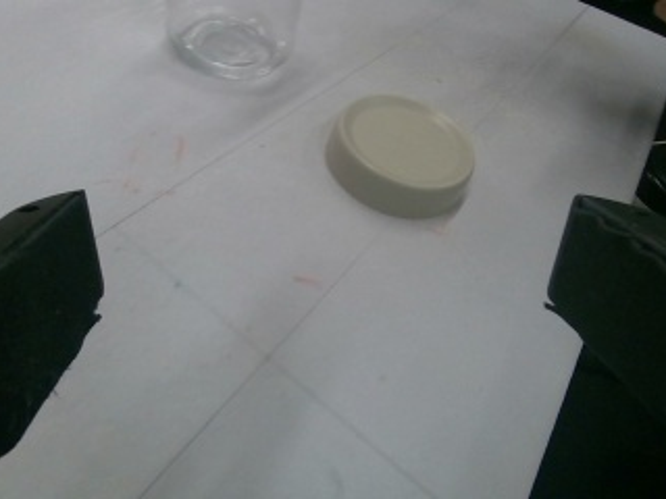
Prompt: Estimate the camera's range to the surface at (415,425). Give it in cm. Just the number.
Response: 17.9

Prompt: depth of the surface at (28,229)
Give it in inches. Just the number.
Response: 2.6

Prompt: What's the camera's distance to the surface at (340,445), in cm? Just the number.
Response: 16.6

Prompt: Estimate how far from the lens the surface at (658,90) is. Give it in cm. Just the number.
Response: 42.6

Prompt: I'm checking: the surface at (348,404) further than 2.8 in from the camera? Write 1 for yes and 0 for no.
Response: 1

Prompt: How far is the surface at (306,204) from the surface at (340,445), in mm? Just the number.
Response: 119

